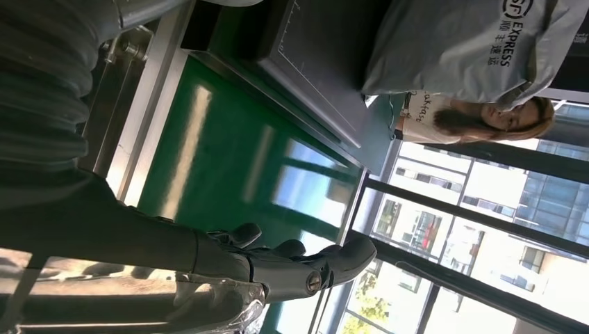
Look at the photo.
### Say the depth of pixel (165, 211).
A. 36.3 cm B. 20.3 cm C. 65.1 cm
A

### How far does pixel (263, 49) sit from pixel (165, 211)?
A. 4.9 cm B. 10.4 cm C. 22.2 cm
C

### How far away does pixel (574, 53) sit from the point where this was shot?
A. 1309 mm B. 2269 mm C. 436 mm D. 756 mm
C

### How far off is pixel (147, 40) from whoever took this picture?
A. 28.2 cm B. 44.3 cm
A

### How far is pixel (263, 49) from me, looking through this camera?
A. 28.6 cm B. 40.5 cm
A

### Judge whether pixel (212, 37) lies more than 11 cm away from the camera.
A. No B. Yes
B

